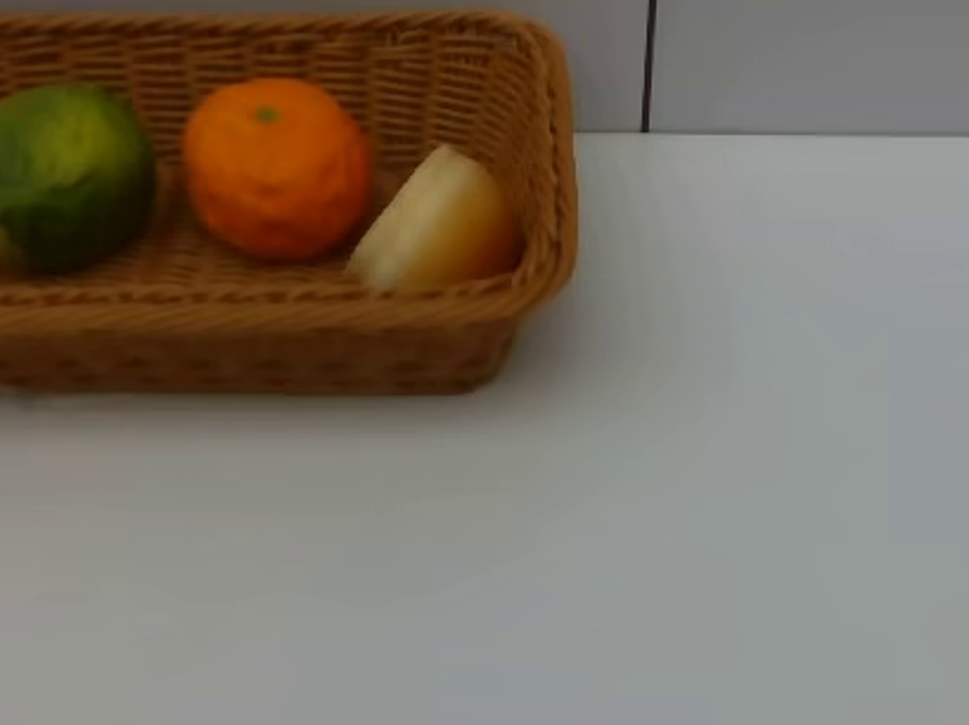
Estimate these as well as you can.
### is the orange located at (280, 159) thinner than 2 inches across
nope

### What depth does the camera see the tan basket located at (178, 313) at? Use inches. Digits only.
18.7

